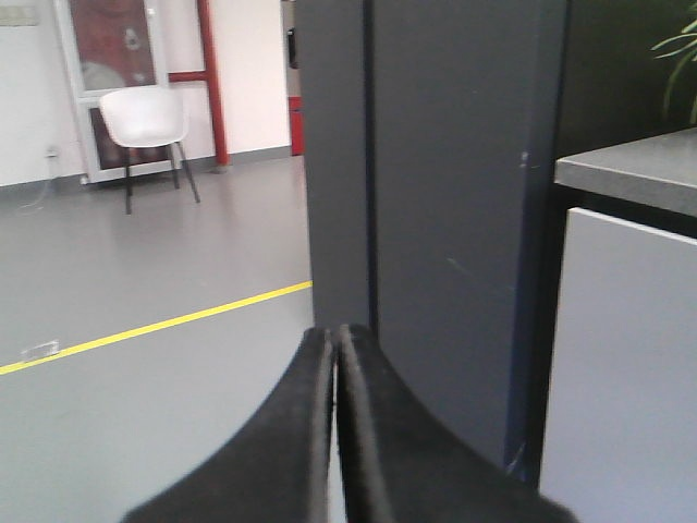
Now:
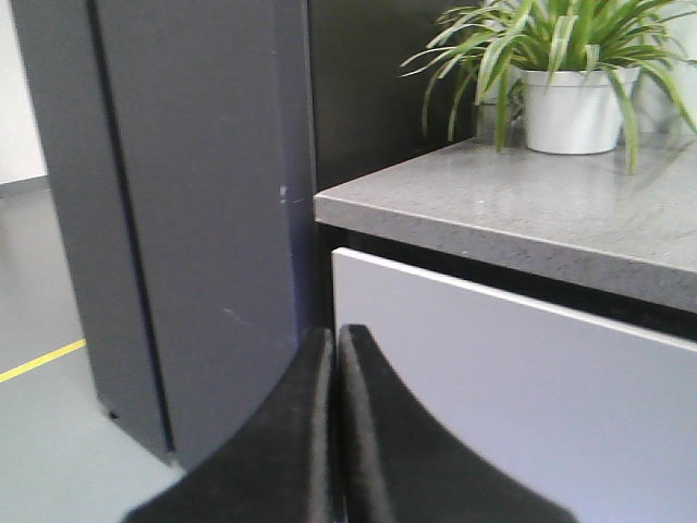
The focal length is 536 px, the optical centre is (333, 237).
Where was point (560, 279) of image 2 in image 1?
out of view
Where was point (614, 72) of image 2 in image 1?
out of view
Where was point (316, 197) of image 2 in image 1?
[558, 162]
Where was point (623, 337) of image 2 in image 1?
out of view
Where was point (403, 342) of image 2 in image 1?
[629, 295]
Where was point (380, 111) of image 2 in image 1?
[623, 91]
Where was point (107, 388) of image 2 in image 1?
[325, 322]
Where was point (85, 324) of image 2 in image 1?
[313, 268]
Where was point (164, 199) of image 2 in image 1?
[407, 162]
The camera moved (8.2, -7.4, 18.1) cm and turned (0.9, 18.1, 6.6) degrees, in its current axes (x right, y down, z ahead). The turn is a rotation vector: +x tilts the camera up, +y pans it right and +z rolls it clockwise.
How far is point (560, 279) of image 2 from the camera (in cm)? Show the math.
Same point in image 1: out of view, so can't triangulate
Depth ≈ 54.0 cm
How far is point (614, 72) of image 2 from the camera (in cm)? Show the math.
Same point in image 1: out of view, so can't triangulate
Depth ≈ 77.4 cm
